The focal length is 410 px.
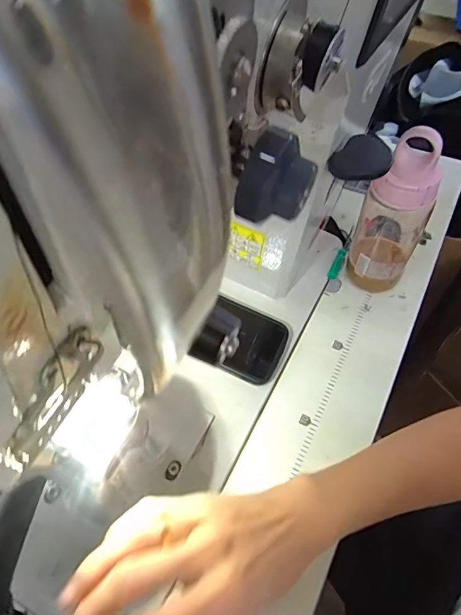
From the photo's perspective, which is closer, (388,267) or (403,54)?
(388,267)

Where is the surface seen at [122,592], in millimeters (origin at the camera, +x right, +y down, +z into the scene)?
(-56, 148, 215)

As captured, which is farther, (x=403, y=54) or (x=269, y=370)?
(x=403, y=54)

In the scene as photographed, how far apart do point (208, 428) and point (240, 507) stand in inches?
5.99

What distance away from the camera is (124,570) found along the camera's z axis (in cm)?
22.0

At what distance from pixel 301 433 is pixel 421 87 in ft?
3.17

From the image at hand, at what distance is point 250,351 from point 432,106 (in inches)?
33.41

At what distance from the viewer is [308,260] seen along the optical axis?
55.0 centimetres

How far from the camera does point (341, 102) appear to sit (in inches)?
11.51

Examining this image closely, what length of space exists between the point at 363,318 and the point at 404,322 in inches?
1.84

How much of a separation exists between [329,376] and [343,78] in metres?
0.30

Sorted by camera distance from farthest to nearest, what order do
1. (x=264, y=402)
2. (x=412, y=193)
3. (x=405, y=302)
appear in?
(x=405, y=302) > (x=264, y=402) > (x=412, y=193)

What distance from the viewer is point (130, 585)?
8.54 inches

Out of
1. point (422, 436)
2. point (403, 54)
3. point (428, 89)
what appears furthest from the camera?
point (403, 54)

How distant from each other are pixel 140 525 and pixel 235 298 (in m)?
0.30

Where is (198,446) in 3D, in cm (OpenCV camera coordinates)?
(-3.2, 13.8, 41.2)

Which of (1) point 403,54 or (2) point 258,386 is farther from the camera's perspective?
(1) point 403,54

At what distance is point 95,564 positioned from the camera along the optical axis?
230mm

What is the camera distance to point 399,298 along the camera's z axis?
50.9 cm

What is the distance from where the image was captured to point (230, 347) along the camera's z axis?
137mm

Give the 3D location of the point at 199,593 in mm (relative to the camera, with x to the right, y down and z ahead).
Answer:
(-16, 153, 221)

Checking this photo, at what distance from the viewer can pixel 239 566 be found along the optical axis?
0.763 ft

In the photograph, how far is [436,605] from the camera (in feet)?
1.62
